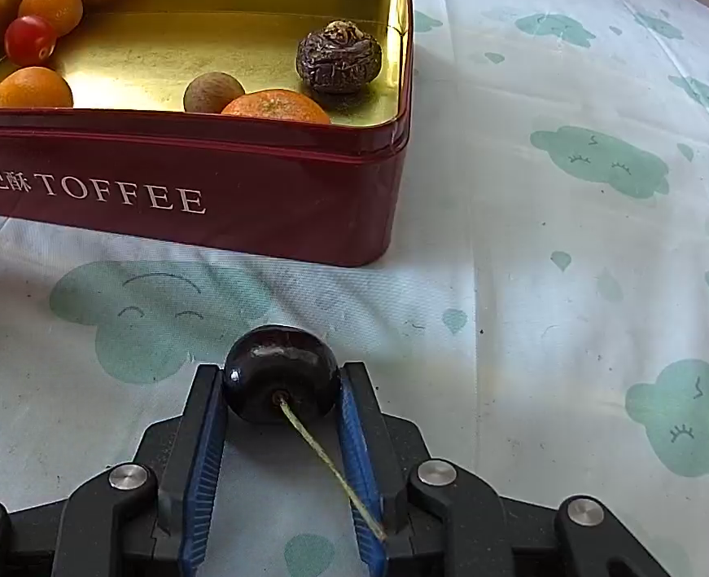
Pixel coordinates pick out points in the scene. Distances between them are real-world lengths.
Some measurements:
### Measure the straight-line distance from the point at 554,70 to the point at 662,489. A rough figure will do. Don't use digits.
two hundred twenty-one millimetres

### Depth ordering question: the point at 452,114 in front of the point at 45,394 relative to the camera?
no

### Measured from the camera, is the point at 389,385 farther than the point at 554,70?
no

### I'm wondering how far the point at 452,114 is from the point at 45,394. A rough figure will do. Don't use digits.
one hundred ninety-two millimetres

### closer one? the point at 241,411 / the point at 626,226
the point at 241,411

